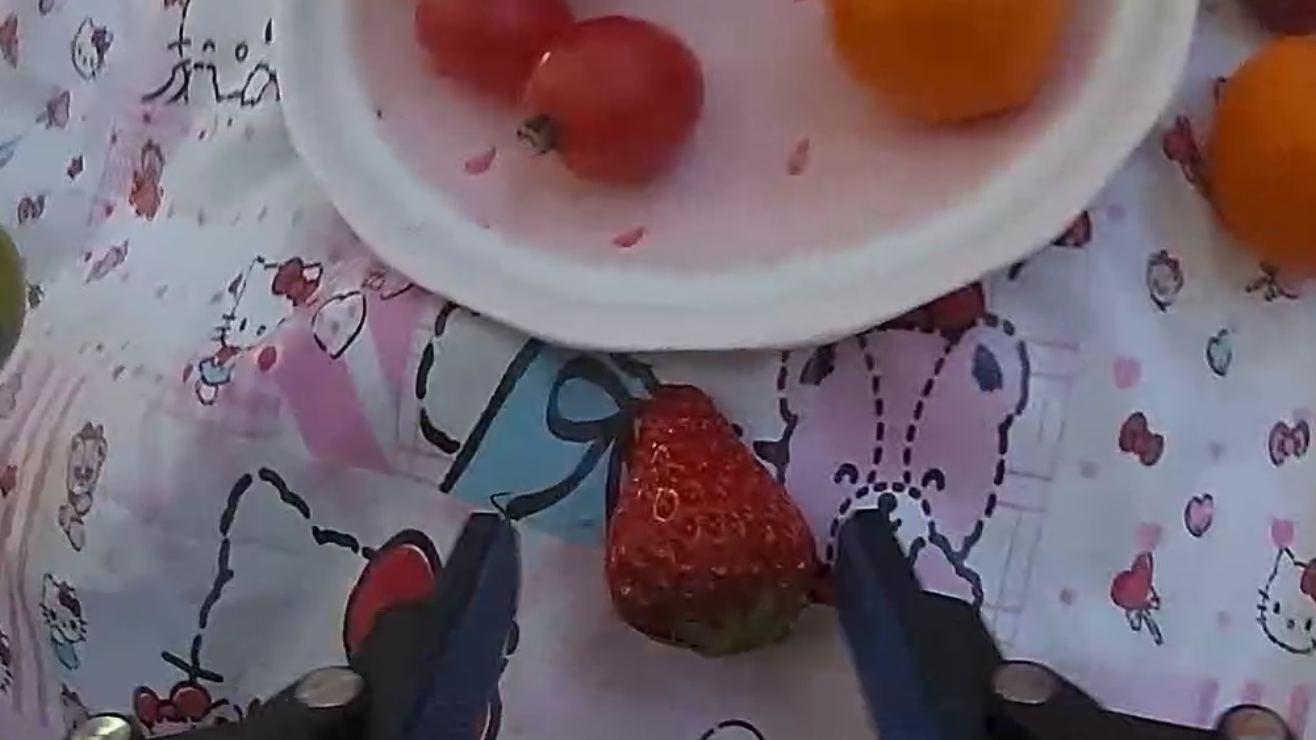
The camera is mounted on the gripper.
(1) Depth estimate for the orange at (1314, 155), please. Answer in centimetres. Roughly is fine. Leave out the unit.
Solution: 10
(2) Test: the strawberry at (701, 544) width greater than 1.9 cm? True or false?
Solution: True
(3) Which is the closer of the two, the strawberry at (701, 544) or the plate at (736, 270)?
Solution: strawberry
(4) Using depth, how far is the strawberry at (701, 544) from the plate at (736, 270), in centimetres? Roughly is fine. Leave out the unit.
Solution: 5
